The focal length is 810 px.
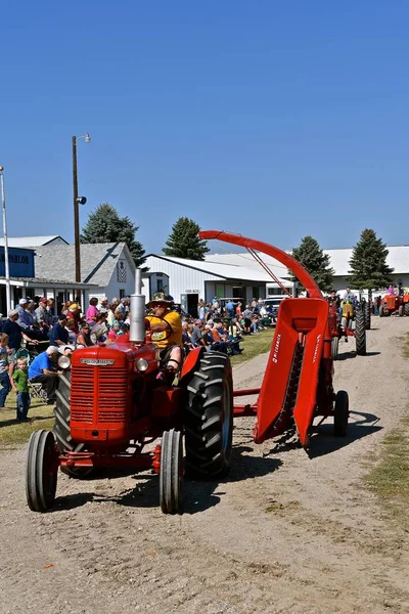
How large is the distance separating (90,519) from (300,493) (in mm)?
2105

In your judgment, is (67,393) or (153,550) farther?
(67,393)

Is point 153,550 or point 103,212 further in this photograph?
point 103,212

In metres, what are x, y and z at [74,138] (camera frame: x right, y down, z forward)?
(-5.78, -7.46, 35.94)

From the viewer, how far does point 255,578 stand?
540cm

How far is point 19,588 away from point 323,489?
11.8 feet

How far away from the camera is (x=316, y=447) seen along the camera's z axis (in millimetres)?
10312

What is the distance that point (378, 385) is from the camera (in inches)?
652

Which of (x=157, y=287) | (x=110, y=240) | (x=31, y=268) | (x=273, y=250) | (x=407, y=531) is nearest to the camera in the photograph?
(x=407, y=531)

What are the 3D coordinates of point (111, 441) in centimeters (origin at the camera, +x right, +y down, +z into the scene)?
(-81, 117, 705)

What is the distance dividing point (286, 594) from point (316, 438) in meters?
5.96

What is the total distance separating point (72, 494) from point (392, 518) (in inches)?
119

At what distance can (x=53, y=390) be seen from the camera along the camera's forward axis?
14.7 metres

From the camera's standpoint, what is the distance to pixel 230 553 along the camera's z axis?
5.99 meters

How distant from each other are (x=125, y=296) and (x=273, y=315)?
389 inches

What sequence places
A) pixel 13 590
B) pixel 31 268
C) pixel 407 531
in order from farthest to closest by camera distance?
pixel 31 268, pixel 407 531, pixel 13 590

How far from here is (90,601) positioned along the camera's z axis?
5.07 m

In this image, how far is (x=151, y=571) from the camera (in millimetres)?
5582

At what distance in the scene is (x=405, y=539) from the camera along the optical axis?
6324mm

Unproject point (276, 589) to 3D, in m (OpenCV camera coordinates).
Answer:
(0.46, 1.81, 5.20)

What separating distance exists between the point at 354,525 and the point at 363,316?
56.8 ft

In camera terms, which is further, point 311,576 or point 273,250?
point 273,250

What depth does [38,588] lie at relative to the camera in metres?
5.30
